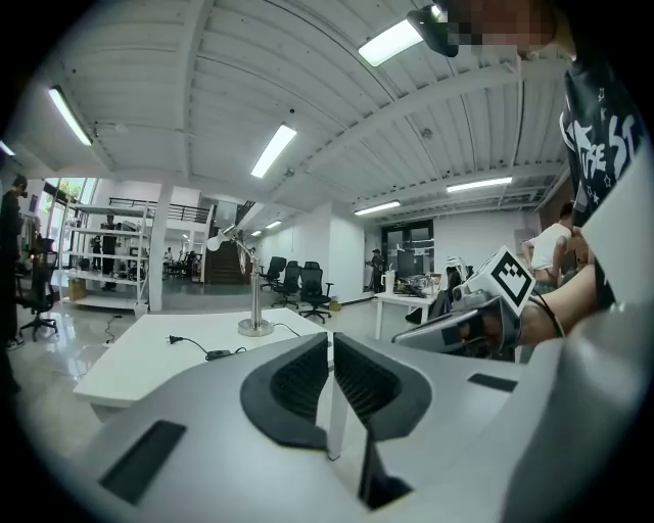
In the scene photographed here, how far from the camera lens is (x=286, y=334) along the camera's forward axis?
0.59 meters

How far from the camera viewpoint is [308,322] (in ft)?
2.47

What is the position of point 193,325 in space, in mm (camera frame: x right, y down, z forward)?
(-582, 284, 512)

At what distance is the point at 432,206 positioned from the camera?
347.9 centimetres

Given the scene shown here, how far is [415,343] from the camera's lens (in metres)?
0.15

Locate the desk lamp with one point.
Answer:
(252, 287)

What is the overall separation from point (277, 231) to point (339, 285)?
317.0 centimetres

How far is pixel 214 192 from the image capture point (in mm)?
2865

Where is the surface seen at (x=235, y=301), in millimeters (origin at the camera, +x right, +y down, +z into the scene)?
(-2294, 1042, 3422)

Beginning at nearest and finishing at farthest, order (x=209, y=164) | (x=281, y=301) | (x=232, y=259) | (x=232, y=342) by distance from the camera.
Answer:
1. (x=232, y=342)
2. (x=209, y=164)
3. (x=281, y=301)
4. (x=232, y=259)

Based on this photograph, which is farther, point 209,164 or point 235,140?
point 209,164

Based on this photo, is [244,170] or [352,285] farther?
[352,285]

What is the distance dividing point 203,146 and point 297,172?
1748 millimetres

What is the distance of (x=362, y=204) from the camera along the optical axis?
4.01 meters

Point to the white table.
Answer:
(133,359)

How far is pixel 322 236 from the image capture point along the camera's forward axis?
13.083 feet

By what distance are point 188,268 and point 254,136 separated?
452.7cm

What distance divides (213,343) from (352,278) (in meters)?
4.04

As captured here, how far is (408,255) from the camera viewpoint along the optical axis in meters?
2.06
